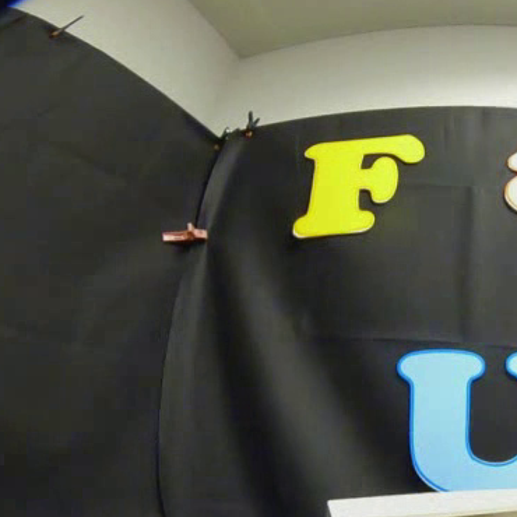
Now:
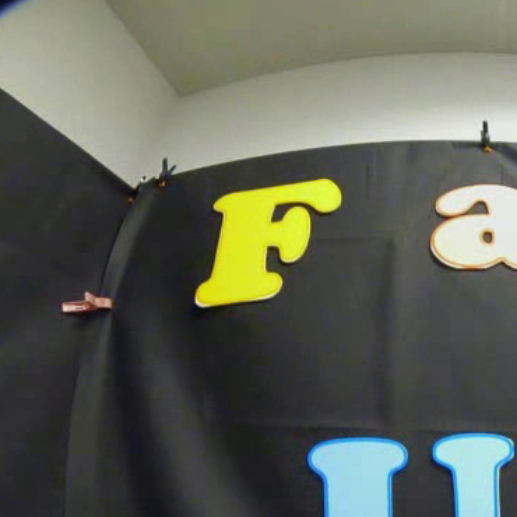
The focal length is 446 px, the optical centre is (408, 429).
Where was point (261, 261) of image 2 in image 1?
[354, 201]
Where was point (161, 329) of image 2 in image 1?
[257, 257]
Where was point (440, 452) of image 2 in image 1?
[513, 364]
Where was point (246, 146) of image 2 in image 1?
[324, 103]
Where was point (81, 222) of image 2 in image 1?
[176, 164]
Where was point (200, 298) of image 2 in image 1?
[297, 230]
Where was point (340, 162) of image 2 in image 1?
[419, 121]
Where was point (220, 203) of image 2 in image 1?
[311, 151]
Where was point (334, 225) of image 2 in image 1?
[418, 173]
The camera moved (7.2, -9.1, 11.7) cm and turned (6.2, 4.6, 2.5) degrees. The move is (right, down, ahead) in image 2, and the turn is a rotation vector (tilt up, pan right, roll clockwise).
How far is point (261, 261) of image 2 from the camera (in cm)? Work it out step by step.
Same point in image 1: (354, 201)
Lens distortion: too large to triangulate
Depth by eye ≈ 76.8 cm
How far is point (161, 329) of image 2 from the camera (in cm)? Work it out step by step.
Same point in image 1: (257, 257)
Lens distortion: too large to triangulate
Depth by eye ≈ 75.8 cm
